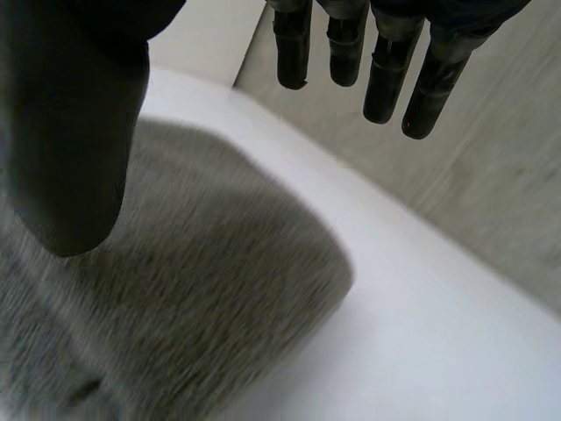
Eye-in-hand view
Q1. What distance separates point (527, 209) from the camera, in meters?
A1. ~0.535 m

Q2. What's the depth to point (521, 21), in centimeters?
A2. ~50.9 cm

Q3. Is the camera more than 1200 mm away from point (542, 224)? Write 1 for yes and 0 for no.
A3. 0

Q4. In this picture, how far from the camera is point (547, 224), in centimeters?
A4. ~52.1 cm

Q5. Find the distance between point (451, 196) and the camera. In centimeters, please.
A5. ~60.1 cm

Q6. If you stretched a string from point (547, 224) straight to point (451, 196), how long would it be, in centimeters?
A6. ~14.1 cm

